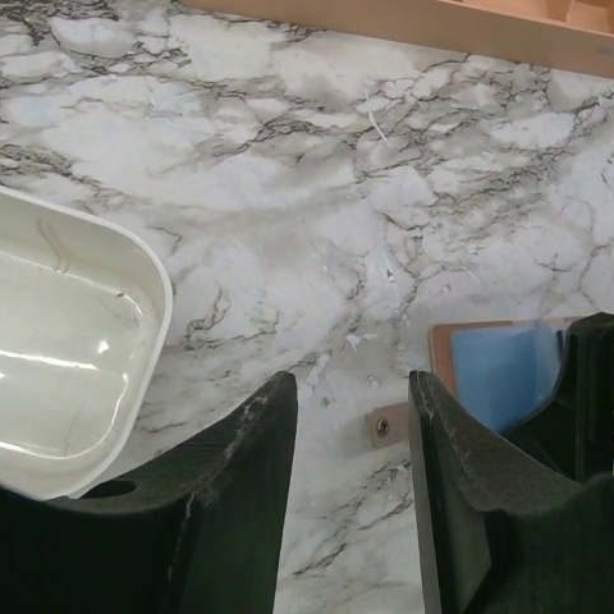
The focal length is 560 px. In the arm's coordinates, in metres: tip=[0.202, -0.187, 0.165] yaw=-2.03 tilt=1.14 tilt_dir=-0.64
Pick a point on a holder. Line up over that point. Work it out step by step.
Holder: at (494, 371)
Going straight down, the gripper lands at: (258, 413)
Error right in the picture ≈ 0.137 m
Error up in the picture ≈ 0.026 m
Picture right, in the arm's axes = (cos(yaw), sin(yaw)) = (cos(-2.03), sin(-2.03)) = (-0.443, -0.896)
Picture up, in the arm's axes = (-sin(yaw), cos(yaw)) = (0.896, -0.443)
Move = error right × picture right + error up × picture up = 0.137 × (-0.443, -0.896) + 0.026 × (0.896, -0.443) = (-0.037, -0.134) m
Goal = tip + move = (0.202, -0.187) + (-0.037, -0.134) = (0.165, -0.321) m
Distance to move = √((-0.037)² + (-0.134)²) = 0.139 m
Lined up before moving (within 0.02 m)? 0.139 ≥ 0.02, so no
